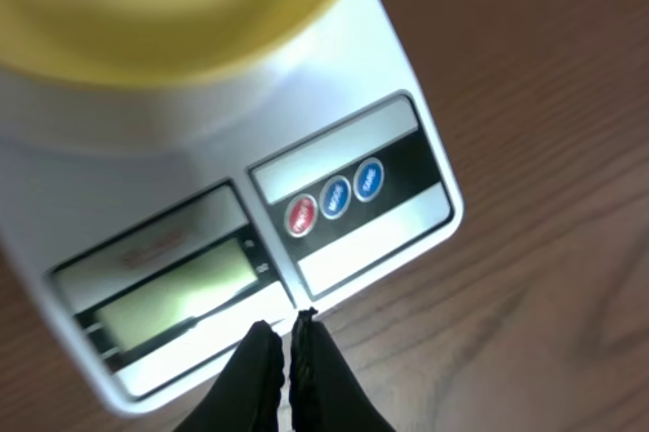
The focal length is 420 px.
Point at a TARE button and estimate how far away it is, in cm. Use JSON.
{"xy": [369, 178], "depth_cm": 15.7}
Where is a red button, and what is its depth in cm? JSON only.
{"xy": [301, 214], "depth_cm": 15.2}
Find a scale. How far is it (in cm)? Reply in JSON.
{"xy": [172, 245], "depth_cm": 14.1}
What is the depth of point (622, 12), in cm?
20.2
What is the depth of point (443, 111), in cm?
18.4
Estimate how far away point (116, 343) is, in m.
0.14
